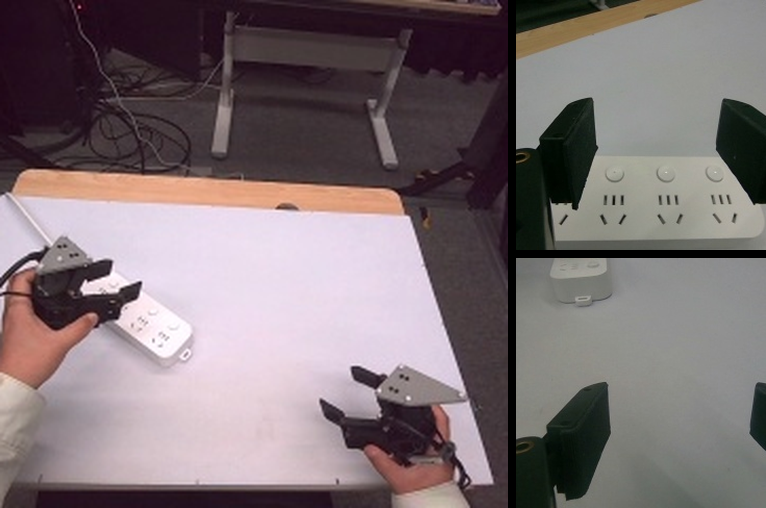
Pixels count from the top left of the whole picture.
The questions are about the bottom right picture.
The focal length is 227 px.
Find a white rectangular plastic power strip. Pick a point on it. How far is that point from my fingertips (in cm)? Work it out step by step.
Where the fingertips would meet: at (673, 395), depth ≈ 11.2 cm
White rectangular plastic power strip: at (580, 278), depth ≈ 25.8 cm
Forward = object depth - fingertip depth = 25.8 - 11.2 = 14.6 cm
Right of the fingertips ≈ -9.5 cm
Down from the fingertips ≈ -12.6 cm
Total distance = √(forward² + right² + down²) = √(14.6² + (-9.5)² + (-12.6)²) = 21.5 cm
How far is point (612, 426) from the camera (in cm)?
16.8
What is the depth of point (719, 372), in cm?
20.4
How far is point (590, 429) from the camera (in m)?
0.074
